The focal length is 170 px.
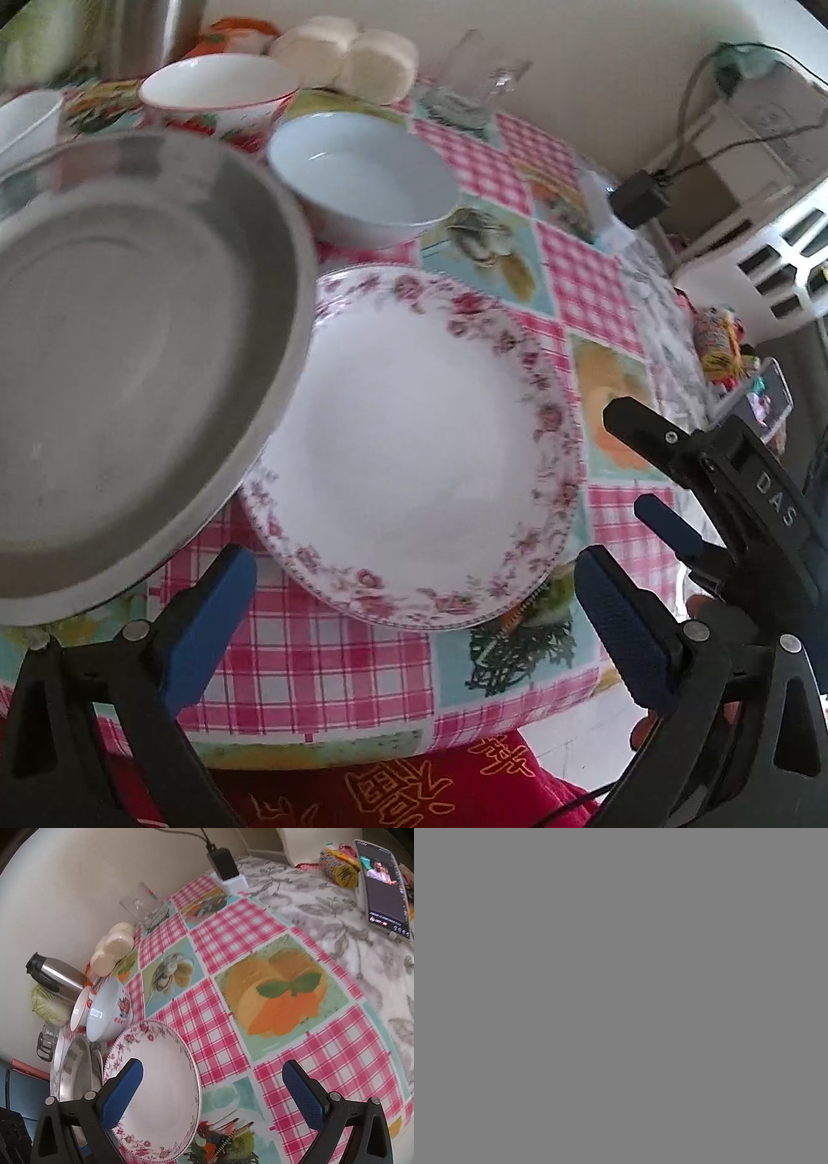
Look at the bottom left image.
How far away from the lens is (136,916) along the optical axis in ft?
1.279

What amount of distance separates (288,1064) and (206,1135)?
11.5cm

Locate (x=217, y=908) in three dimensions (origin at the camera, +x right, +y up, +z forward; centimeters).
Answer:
(1.9, 16.5, 28.6)

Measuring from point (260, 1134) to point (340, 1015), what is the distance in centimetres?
13.0

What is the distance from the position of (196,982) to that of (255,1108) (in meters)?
0.168

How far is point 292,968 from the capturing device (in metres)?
0.164

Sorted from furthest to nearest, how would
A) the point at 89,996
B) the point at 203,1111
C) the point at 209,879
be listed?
1. the point at 209,879
2. the point at 89,996
3. the point at 203,1111

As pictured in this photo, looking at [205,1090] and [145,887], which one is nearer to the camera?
[205,1090]

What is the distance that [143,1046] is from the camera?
0.694 ft

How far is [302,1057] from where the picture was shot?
0.122m

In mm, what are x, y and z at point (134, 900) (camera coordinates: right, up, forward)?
(-173, 233, 328)

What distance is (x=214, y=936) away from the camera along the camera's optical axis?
0.252 meters

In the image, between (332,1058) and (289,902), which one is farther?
(289,902)

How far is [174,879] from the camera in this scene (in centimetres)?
46.5

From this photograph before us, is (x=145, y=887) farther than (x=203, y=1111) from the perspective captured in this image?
Yes

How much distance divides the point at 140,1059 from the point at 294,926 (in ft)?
0.907

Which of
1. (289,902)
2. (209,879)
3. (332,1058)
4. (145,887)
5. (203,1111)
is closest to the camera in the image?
(332,1058)

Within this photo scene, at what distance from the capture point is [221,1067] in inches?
6.13

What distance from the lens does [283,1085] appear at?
0.388 feet

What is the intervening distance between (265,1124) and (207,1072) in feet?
0.263

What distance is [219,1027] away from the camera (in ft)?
0.582

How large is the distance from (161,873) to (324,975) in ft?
1.834

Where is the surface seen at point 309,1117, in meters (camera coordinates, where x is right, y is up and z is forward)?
(0.052, -0.060, 0.056)
